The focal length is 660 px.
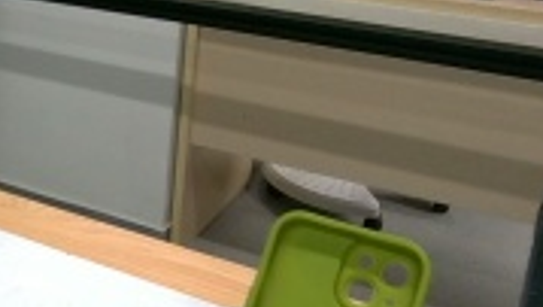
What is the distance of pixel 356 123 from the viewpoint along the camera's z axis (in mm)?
1475

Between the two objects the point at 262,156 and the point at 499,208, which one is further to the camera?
the point at 262,156

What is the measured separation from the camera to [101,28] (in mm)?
1572

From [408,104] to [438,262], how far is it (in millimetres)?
654

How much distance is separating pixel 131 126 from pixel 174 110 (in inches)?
5.07

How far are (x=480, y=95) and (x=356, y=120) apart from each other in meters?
0.245

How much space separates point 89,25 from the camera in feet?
5.191

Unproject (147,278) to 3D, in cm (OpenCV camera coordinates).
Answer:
(-10.1, 10.1, 52.3)

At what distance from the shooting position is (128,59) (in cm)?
157.7

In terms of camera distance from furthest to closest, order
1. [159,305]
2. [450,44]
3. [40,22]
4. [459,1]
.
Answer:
[40,22] > [459,1] > [450,44] > [159,305]

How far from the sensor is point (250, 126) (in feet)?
5.116

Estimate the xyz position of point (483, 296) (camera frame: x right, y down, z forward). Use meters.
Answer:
(0.528, 0.366, 1.787)

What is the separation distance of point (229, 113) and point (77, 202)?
1.702 ft

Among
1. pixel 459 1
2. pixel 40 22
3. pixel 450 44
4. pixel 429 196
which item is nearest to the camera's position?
pixel 450 44

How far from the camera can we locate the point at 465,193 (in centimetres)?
144.9

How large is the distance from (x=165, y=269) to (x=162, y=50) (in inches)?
42.19

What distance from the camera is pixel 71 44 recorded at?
5.294ft

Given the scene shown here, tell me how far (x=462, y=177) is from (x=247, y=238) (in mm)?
666

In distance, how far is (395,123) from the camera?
1.448m

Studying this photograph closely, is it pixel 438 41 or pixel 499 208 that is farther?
pixel 499 208

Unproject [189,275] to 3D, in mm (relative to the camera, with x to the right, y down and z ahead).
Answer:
(-68, 100, 537)

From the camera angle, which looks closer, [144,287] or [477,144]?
[144,287]

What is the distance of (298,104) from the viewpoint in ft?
4.930
